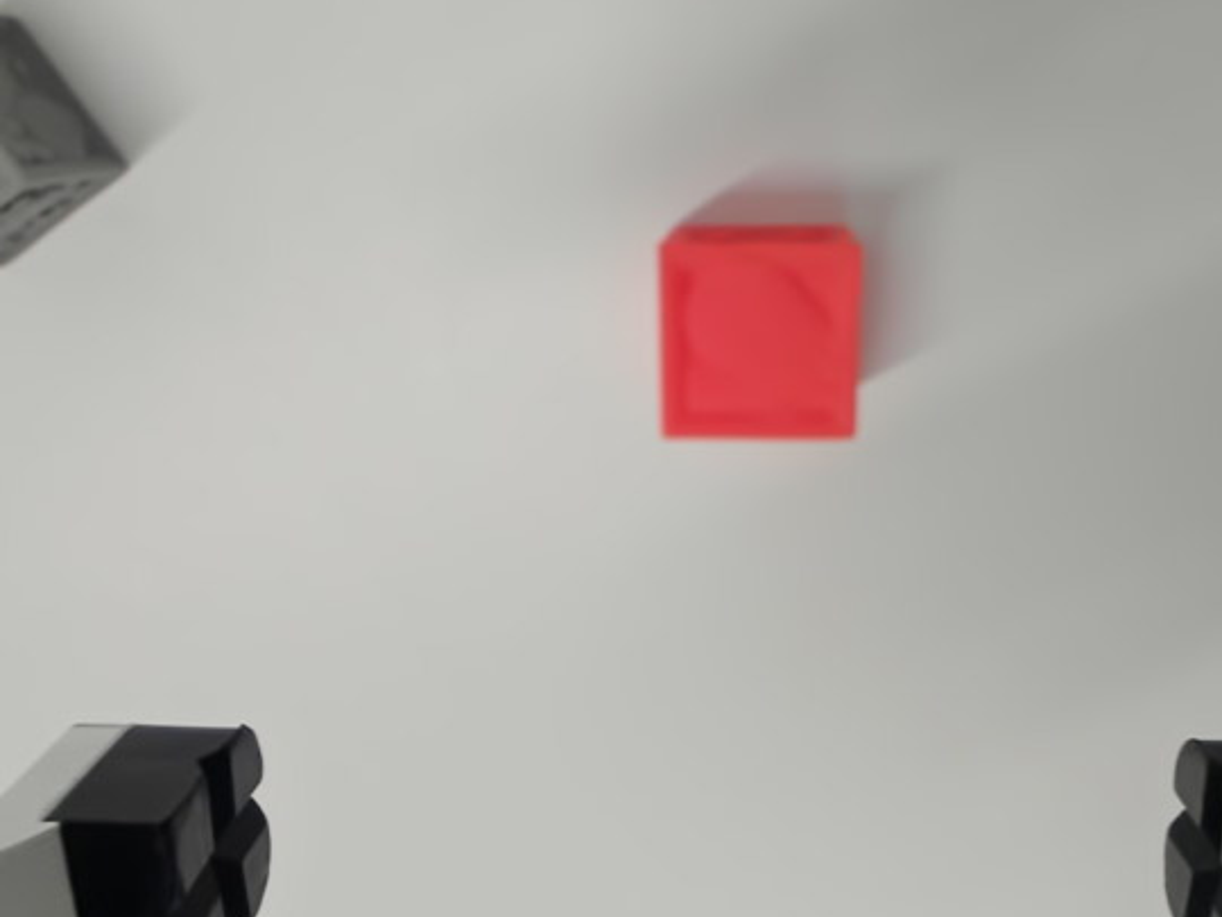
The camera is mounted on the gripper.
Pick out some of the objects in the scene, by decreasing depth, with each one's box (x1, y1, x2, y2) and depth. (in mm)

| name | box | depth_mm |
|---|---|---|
| gray block | [0, 16, 124, 265] | 315 |
| red cube | [661, 226, 862, 439] | 308 |

